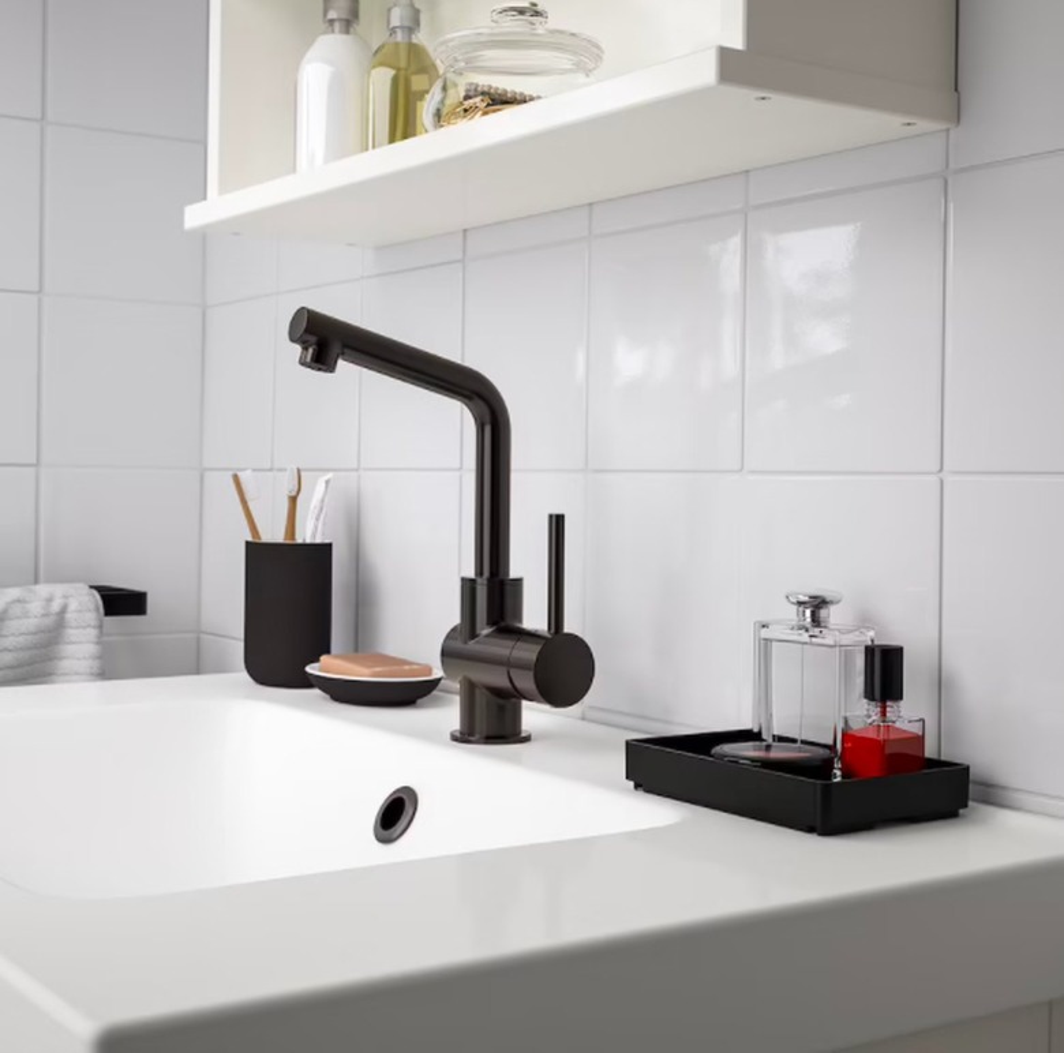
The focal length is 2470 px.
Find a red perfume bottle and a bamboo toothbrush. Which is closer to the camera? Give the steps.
Red perfume bottle: at (881, 722), depth ≈ 135.5 cm
Bamboo toothbrush: at (292, 501), depth ≈ 191.9 cm
Depths: 135.5 < 191.9
Closer: red perfume bottle
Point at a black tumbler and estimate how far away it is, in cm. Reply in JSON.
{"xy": [287, 610], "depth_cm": 185.4}
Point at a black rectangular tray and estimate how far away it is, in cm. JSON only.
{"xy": [791, 791], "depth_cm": 131.3}
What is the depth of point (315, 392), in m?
2.03
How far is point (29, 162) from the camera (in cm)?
213.2
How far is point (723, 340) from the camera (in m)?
1.57
